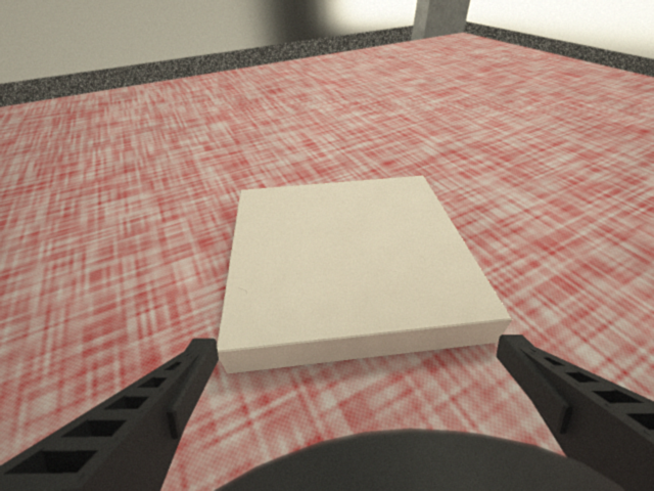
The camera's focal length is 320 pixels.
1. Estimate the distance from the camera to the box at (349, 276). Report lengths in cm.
20.0 cm
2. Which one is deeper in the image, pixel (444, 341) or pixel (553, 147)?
Pixel (553, 147)
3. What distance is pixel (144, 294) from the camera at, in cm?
22.7 cm
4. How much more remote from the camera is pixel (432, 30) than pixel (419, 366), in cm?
142.8 cm
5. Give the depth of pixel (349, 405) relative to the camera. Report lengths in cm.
16.9 cm
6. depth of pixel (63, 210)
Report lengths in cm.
30.1 cm
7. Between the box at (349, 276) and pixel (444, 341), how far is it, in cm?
6.6 cm
